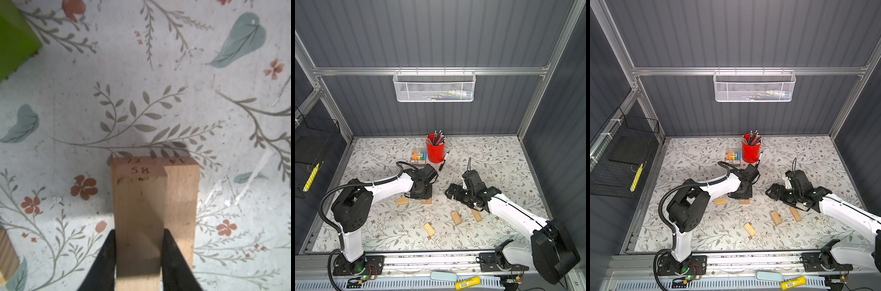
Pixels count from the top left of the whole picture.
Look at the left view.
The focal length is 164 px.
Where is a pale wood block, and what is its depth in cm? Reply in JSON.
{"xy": [138, 202], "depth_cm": 7.8}
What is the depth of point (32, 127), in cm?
9.5
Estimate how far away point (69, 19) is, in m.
0.084
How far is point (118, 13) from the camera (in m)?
0.084
